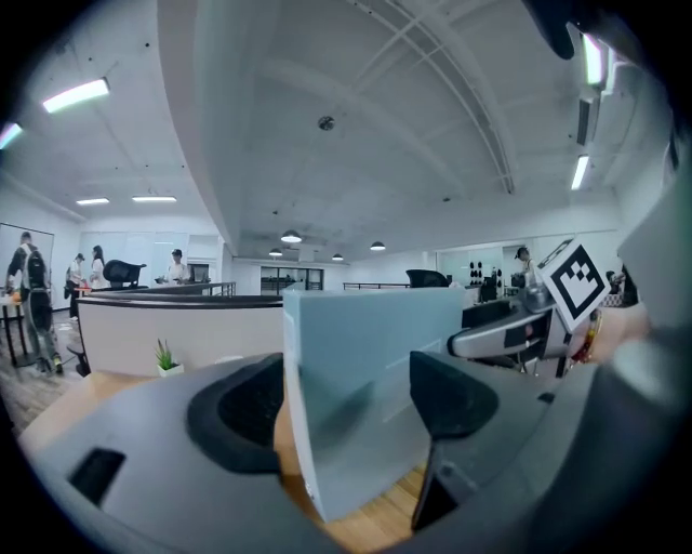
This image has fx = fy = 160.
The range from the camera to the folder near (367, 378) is 0.11 m.
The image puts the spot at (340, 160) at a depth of 2.79 m.
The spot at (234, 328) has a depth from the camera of 0.46 m.
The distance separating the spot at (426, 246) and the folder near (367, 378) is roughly 5.50 m.
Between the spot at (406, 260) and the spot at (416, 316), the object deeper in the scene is the spot at (406, 260).
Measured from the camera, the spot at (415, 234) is 5.08 m away.
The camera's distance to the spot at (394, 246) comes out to 5.70 m.
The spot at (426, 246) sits 4.88 m from the camera.
